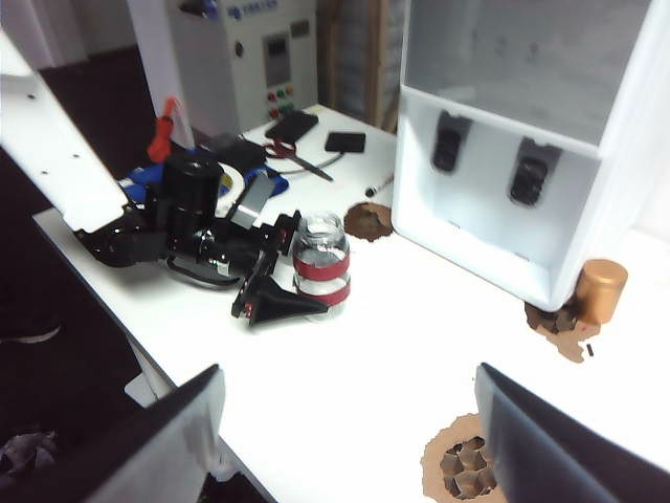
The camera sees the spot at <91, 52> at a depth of 357.5 cm.
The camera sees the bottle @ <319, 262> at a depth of 50.7 cm.
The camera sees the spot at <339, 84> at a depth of 253.2 cm.
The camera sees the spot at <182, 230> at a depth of 51.7 cm.
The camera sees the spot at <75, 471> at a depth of 6.7 cm.
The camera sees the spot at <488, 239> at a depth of 64.5 cm.
